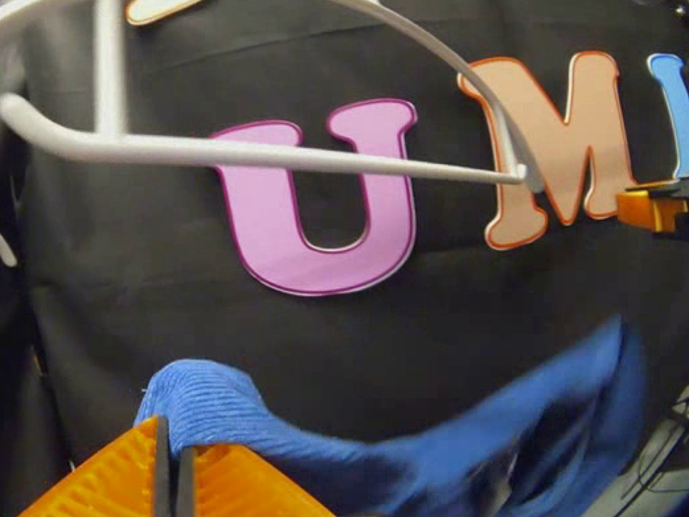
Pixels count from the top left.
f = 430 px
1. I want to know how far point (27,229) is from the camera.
22.3 inches
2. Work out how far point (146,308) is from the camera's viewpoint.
23.8 inches
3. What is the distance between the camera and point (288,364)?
25.0 inches
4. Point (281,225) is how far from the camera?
24.6 inches
